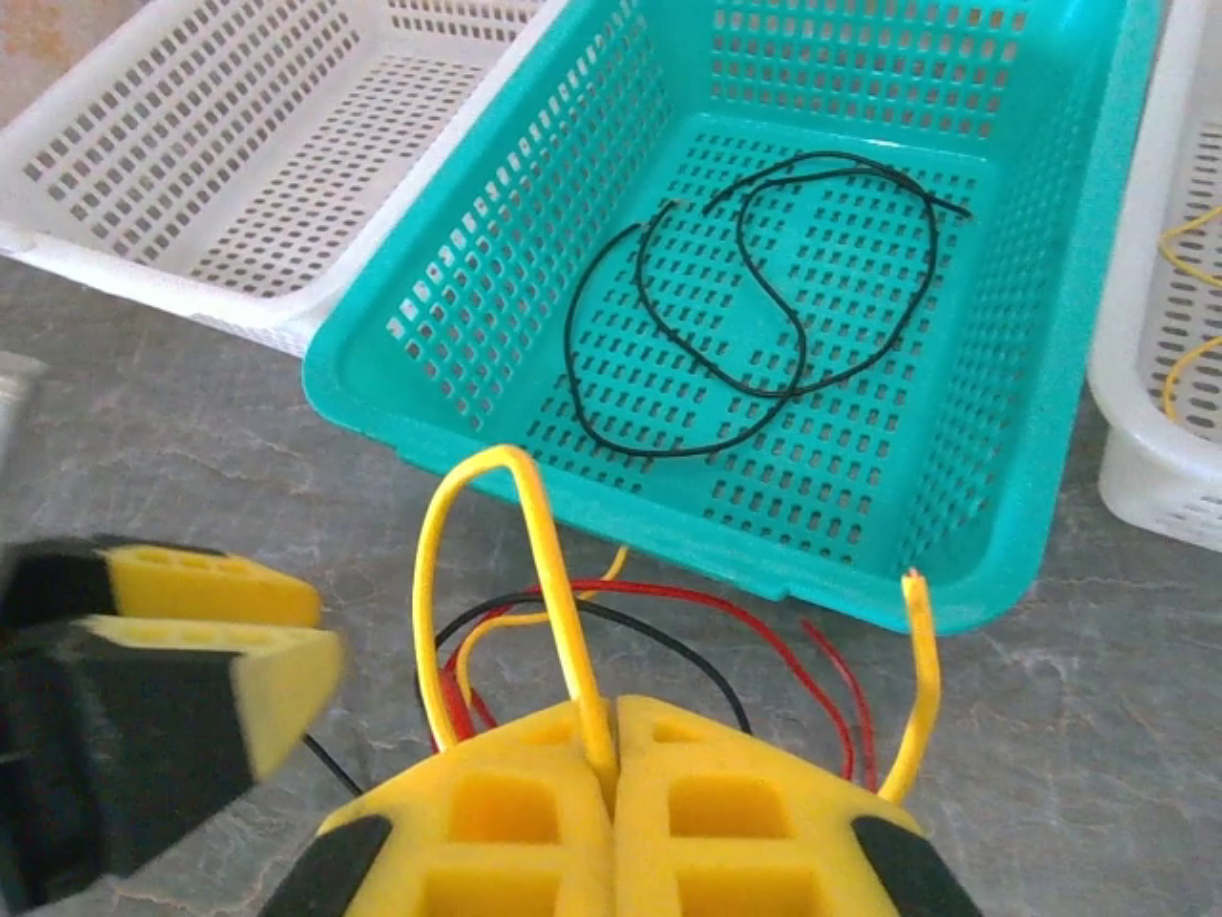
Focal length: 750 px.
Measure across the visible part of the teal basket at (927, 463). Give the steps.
Real span ≈ 26.3 cm
Edges: (425, 185), (1090, 329)
Span in the image = √((1090 − 425)² + (329 − 185)²) = 680 px
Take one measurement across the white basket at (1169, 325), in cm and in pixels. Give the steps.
Real span ≈ 17.8 cm
Edges: (1156, 73), (1156, 530)
Span in the image = 530 − 73 = 457 px
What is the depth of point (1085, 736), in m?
0.276
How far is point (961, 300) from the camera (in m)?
0.372
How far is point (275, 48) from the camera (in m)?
0.507
